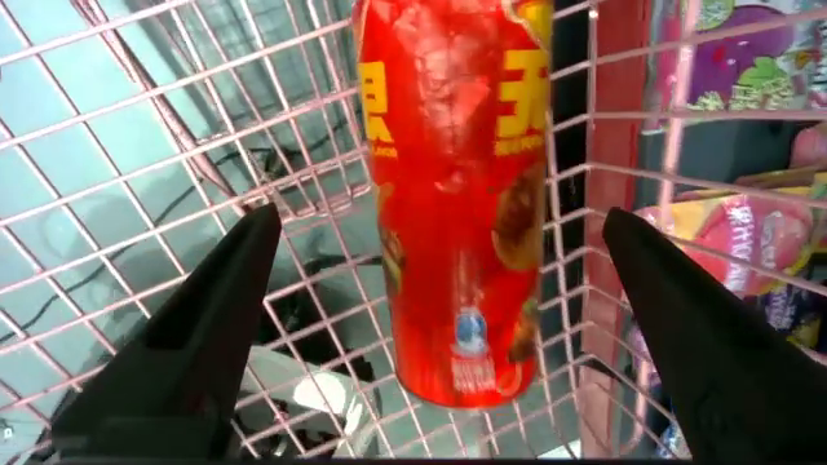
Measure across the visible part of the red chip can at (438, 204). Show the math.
Real size ≈ 5.8 cm
Opposite edges: (377, 204), (545, 204)
Apparent size = 545 − 377 = 168 px
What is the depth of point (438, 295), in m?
0.148
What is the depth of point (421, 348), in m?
0.161
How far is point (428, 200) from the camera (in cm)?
13.4
